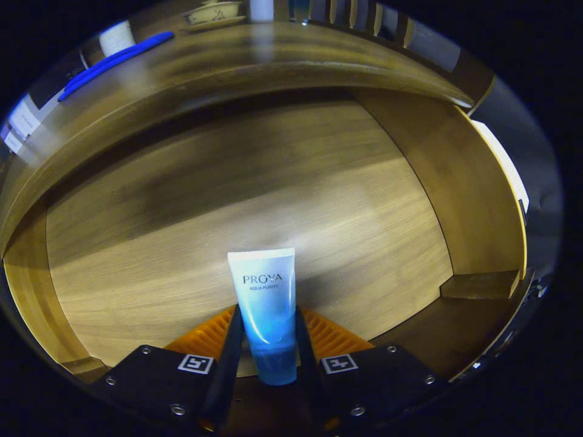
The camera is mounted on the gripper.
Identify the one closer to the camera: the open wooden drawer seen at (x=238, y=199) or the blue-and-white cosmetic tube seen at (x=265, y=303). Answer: The blue-and-white cosmetic tube.
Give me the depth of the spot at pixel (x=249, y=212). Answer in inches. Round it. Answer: Approx. 6 inches.
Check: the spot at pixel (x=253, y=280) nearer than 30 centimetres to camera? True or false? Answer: True.
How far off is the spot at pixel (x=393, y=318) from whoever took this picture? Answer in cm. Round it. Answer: Approx. 14 centimetres.
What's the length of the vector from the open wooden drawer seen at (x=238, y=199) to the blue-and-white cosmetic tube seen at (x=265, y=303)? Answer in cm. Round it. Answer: Approx. 9 centimetres.
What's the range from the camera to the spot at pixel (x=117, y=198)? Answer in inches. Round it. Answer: Approx. 6 inches.
